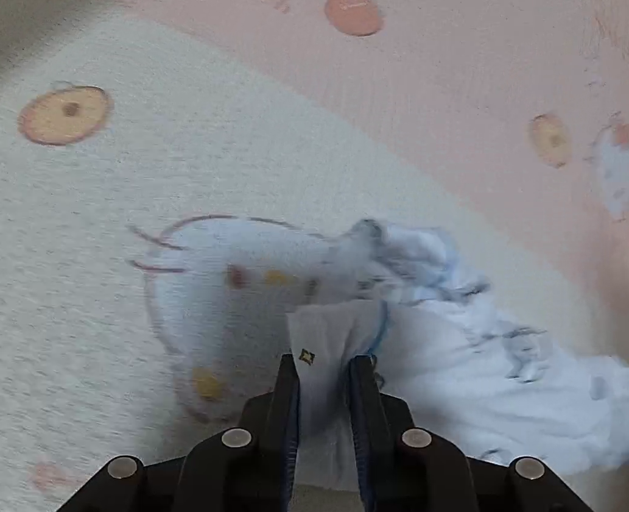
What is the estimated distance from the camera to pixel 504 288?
11.06 inches

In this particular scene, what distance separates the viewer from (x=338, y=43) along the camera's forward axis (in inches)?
13.85

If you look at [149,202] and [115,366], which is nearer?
[115,366]

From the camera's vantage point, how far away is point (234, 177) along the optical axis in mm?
230

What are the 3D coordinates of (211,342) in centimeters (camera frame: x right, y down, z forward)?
(-5.0, 4.2, 17.4)

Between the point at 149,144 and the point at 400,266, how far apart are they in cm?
17.4

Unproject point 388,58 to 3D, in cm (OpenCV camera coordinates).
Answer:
(8.1, -21.9, 37.0)

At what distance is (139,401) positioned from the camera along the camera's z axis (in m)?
0.15

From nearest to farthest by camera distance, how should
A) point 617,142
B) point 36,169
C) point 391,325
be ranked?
1. point 391,325
2. point 36,169
3. point 617,142

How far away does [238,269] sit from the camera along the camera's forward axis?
199 mm

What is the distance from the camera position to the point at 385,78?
35.4cm

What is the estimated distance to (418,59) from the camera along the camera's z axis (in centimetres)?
37.7

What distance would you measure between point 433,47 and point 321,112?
201 mm

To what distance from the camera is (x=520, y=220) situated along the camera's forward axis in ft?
1.13

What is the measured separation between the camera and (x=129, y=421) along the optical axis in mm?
139

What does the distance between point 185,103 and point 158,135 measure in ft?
0.13

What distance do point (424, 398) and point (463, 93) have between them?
0.38m

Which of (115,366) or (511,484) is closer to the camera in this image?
(511,484)

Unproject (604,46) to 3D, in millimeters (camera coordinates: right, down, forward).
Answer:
(412, -305, 351)

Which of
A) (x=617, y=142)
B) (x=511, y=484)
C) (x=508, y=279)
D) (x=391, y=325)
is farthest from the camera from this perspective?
(x=617, y=142)

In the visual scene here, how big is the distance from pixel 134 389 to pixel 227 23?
12.80 inches

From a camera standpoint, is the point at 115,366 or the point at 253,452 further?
the point at 115,366

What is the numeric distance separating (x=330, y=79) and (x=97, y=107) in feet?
0.68
